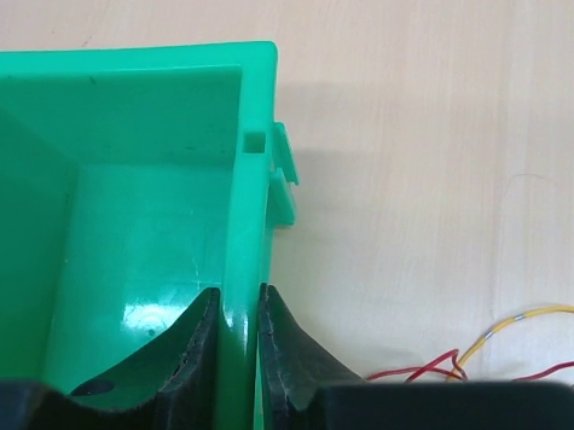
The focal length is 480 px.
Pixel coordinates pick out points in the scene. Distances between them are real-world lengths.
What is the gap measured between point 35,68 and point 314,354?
5.34 inches

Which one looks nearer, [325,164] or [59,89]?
[59,89]

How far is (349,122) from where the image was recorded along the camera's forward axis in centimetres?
22.5

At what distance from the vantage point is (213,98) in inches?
6.52

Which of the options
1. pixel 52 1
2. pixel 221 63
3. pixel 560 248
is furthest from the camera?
pixel 52 1

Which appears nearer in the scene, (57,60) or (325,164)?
(57,60)

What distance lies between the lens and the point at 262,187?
0.441ft

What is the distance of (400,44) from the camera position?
0.235 m

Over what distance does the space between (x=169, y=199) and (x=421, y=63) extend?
13.3cm

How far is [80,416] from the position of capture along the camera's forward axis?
0.039 meters

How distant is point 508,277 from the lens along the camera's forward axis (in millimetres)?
196

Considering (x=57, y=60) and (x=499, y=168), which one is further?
(x=499, y=168)

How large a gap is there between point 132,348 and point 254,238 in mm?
103

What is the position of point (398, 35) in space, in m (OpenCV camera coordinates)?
(0.053, -0.086, 0.236)

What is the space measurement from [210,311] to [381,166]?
0.408ft

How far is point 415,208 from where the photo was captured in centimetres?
20.9

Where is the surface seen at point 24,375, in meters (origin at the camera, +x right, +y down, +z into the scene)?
(-0.107, 0.065, 0.185)

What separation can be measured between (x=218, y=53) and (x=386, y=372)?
13.4 cm

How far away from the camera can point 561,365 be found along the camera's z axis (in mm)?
183

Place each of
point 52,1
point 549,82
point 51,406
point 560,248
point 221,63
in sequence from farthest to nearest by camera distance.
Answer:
point 52,1 → point 549,82 → point 560,248 → point 221,63 → point 51,406

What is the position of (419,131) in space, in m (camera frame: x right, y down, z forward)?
(0.059, -0.037, 0.220)

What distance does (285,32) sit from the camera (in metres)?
0.245
